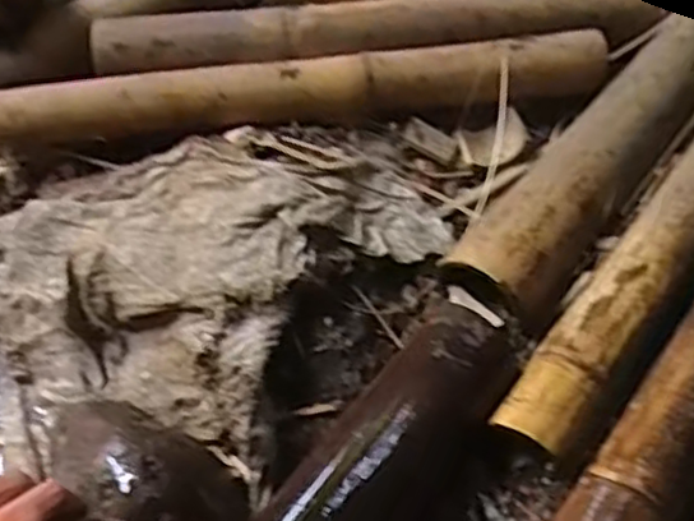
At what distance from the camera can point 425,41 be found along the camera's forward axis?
2.618ft

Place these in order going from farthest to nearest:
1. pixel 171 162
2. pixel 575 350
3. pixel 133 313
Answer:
pixel 171 162, pixel 133 313, pixel 575 350

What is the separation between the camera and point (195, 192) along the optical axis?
69.8 centimetres

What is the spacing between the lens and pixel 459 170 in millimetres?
770

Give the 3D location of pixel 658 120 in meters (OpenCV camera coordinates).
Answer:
(0.265, -0.119, 0.723)

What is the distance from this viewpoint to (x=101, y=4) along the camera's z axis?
2.779ft

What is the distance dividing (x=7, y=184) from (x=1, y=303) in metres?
0.134

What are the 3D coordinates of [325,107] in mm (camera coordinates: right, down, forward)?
(-19, -139, 781)

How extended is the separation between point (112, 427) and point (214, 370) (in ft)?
0.281

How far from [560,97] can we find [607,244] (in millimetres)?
168

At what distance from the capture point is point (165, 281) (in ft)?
2.195

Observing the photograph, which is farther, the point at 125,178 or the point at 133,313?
the point at 125,178

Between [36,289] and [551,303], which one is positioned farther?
[36,289]

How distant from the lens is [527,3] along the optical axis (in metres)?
0.802

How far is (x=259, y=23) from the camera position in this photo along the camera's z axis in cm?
79.2

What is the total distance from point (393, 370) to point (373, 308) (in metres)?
0.087

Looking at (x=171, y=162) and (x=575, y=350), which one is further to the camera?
(x=171, y=162)

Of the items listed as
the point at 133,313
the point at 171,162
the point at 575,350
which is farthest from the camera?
the point at 171,162

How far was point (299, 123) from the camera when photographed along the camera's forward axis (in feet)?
2.565

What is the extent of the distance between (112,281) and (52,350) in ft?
0.262

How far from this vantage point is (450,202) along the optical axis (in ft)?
2.411

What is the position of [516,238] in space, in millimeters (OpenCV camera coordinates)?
(127, -17, 642)

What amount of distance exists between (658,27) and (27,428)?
0.668 m
